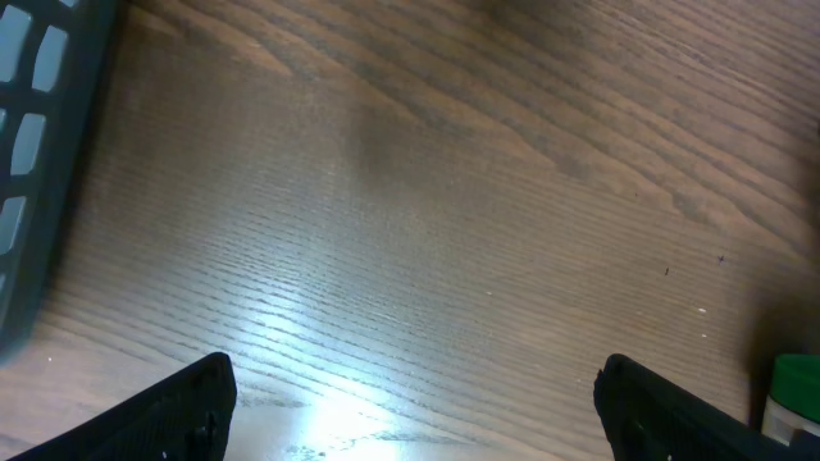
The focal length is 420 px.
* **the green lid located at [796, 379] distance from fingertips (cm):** 29.0
